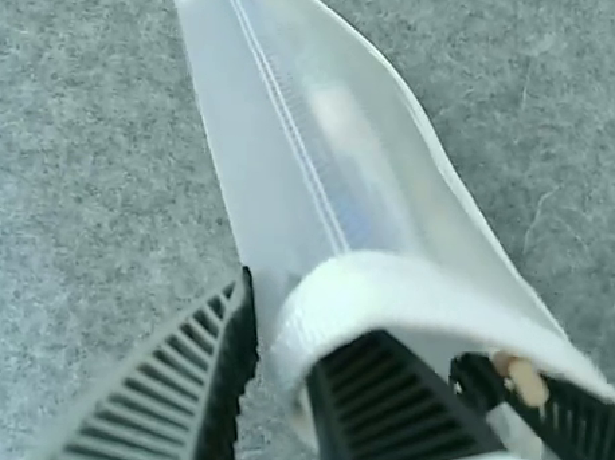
**Looking at this photo, what's the depth of the spot at [61, 449] in centimeters?**
8.7 cm

**Work out how far the pouch located at [300, 129] is from the spot at [61, 449]. I need it in centimeters.**
8.9 cm

**If I'm looking through this camera, how far away is the spot at [345, 415] in centimeters?**
9.3 cm

**From the camera, how far is the spot at [520, 105] in centimeters?**
28.5 cm

**I'm wondering how far the spot at [55, 217] is from the spot at [520, 105]. I need it in centimeters.**
21.4 cm

**What distance is the spot at [574, 2] from the camera at in centimeters?**
29.7 cm

